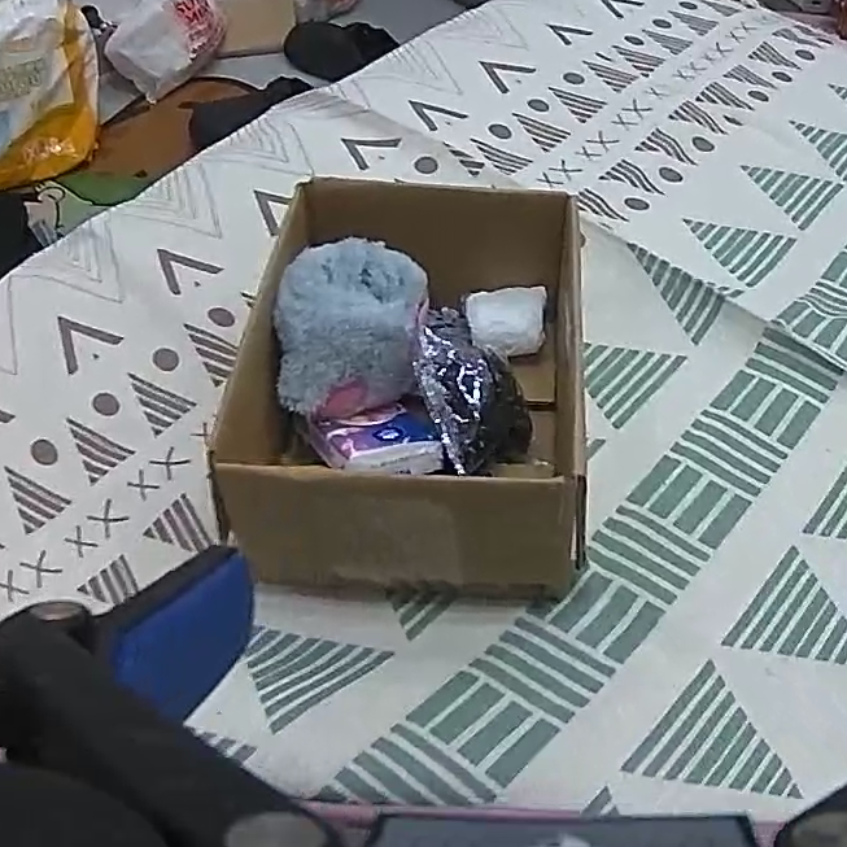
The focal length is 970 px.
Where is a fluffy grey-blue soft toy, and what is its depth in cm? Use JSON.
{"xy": [349, 300], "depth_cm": 45.4}
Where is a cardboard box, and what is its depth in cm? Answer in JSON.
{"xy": [507, 535], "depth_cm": 39.3}
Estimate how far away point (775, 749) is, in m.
0.389
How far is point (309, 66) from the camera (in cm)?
153.2
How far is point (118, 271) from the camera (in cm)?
56.2
